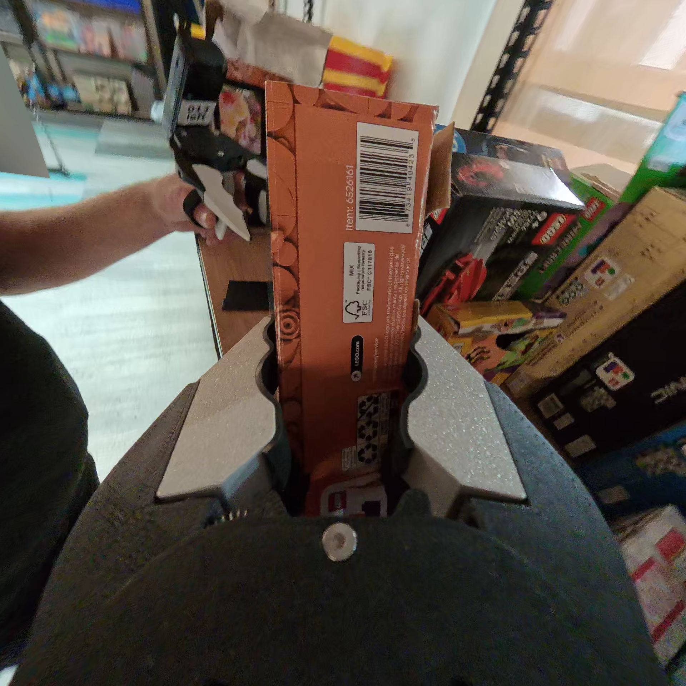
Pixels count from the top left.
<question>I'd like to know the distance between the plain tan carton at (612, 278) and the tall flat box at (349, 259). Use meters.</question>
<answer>0.360 metres</answer>
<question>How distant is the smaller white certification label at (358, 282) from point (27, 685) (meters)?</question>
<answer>0.104 metres</answer>
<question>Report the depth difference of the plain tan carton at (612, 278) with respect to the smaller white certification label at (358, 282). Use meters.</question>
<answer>0.208 metres</answer>
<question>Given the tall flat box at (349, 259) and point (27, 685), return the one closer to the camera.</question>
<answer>Point (27, 685)</answer>
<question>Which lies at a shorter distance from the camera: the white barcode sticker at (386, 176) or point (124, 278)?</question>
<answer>The white barcode sticker at (386, 176)</answer>
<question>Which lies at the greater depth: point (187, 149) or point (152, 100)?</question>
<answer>Point (152, 100)</answer>
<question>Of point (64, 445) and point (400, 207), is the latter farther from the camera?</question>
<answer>No</answer>
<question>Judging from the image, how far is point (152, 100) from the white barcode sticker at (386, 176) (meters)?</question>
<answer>6.177 metres</answer>
